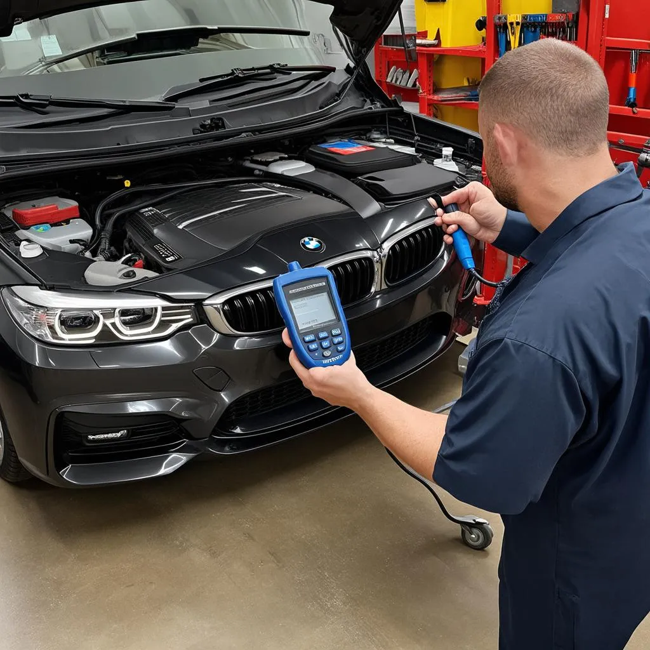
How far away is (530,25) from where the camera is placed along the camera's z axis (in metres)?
3.46

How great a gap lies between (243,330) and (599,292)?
116cm

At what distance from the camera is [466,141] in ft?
9.73

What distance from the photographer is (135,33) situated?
2.55m

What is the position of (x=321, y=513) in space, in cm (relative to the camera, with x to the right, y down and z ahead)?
(-1, 58, 220)

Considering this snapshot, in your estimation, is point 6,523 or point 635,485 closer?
point 635,485

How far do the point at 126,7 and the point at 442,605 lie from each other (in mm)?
2222

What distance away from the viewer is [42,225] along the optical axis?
2.27 metres

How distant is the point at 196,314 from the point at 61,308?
34cm

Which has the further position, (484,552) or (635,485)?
(484,552)

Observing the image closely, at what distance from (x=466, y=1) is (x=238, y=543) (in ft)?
12.0

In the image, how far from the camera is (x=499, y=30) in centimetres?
354

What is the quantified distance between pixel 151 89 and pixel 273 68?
0.55m

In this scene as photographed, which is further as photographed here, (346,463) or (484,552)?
(346,463)

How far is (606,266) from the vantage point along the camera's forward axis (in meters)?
1.00

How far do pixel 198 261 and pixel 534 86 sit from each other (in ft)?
3.94

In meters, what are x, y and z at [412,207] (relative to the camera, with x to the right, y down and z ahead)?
(0.29, -0.39, 2.37)

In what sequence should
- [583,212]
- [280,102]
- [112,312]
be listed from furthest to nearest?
[280,102], [112,312], [583,212]

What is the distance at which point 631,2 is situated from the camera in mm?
3262

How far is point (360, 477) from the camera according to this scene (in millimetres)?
2348

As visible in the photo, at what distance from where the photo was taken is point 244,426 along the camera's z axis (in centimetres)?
205

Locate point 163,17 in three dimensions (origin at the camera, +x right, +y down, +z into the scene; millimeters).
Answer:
(-597, -1137, 2643)

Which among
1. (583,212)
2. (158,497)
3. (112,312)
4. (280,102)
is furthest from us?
(280,102)
